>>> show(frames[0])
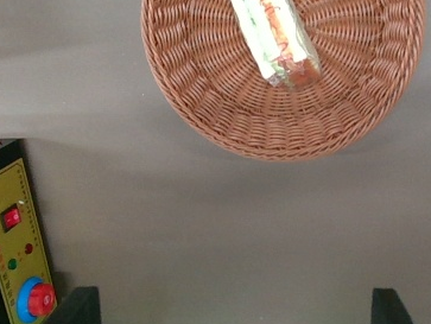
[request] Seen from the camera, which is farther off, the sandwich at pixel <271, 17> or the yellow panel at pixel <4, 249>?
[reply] yellow panel
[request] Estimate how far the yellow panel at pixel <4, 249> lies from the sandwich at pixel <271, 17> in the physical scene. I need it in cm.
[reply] 43.6
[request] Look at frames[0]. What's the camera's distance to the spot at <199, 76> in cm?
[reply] 54.7
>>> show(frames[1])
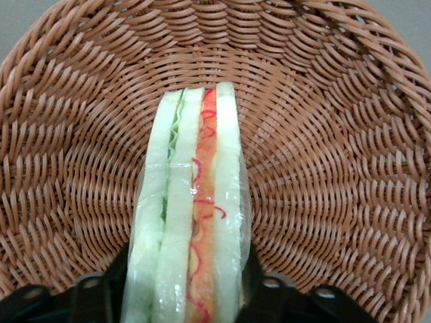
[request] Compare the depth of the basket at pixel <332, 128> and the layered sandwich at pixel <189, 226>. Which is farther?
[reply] basket
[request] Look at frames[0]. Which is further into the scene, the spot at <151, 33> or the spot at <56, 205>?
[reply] spot at <56, 205>
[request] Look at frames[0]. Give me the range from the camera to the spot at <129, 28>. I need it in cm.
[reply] 55.7
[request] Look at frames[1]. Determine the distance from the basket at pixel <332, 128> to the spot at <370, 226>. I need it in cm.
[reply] 7.4
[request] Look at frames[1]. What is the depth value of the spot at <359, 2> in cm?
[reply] 15.1
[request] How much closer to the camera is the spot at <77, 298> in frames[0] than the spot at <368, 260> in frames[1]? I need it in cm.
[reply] 6.1
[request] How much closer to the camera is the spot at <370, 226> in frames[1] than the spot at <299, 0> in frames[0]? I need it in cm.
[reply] 28.0
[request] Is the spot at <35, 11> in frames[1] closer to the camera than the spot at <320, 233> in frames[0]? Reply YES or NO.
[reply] YES
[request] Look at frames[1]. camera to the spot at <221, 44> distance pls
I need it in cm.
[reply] 20.0
